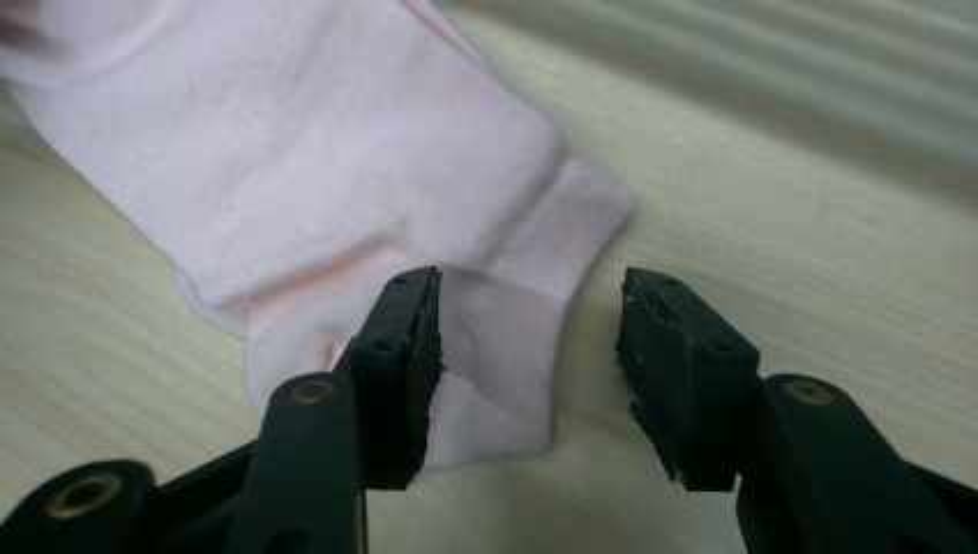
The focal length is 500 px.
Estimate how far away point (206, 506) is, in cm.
6.1
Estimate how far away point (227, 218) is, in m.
0.11
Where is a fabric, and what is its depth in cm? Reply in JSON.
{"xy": [301, 132], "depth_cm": 11.1}
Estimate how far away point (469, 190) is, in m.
0.12
